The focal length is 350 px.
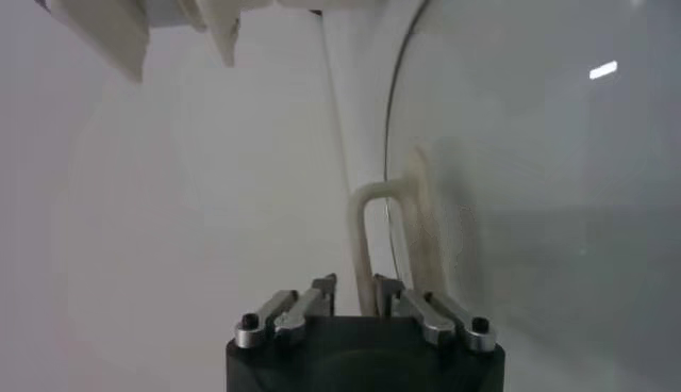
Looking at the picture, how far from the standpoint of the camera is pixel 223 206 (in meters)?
0.521

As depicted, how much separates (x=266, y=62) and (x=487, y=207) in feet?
1.464

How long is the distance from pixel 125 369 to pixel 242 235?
0.808ft

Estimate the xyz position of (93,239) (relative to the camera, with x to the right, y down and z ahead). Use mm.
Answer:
(-353, 59, 491)

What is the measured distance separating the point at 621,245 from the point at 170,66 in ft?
1.858

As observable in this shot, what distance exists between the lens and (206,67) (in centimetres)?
52.3

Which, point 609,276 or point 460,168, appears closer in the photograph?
point 609,276

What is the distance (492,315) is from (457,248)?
49 millimetres

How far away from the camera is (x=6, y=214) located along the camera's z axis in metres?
0.476

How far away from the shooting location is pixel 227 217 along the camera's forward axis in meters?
0.522

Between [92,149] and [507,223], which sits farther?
[92,149]

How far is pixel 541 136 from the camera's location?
15.4 cm

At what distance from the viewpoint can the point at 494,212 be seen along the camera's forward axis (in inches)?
7.72

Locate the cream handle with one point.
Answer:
[368, 244]

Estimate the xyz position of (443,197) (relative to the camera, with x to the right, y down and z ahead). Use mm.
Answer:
(77, 0, 267)

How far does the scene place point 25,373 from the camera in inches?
18.63

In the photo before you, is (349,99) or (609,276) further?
(349,99)

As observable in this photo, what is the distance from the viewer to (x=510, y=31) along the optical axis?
0.528 ft
